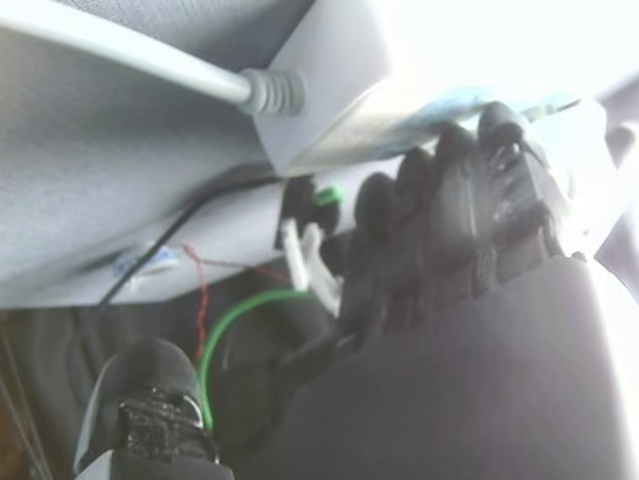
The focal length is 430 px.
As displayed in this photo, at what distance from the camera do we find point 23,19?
0.082 meters

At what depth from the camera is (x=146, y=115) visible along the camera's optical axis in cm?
15.4

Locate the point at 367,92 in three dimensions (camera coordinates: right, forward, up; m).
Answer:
(0.013, 0.116, 0.039)

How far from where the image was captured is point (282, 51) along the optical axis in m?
0.141

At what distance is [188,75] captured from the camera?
4.40 inches

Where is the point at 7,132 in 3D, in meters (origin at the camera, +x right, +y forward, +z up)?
(-0.087, 0.135, 0.030)

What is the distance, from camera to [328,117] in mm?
128

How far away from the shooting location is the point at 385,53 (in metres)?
0.111

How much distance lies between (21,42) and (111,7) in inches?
0.83

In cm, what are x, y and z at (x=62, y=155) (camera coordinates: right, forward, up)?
(-8.6, 16.0, 2.8)

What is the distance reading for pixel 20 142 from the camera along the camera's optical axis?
0.143m

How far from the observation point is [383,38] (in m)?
0.111

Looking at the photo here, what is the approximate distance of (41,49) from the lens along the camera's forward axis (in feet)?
0.353
